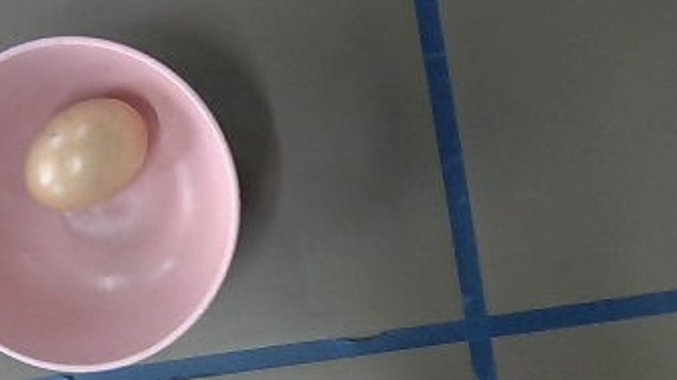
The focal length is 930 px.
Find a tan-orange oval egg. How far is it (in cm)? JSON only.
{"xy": [87, 152], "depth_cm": 39.5}
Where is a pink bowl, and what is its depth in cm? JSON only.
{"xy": [69, 292], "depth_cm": 41.8}
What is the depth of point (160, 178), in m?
0.419
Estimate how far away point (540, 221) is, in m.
0.410
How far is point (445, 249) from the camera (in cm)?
41.5
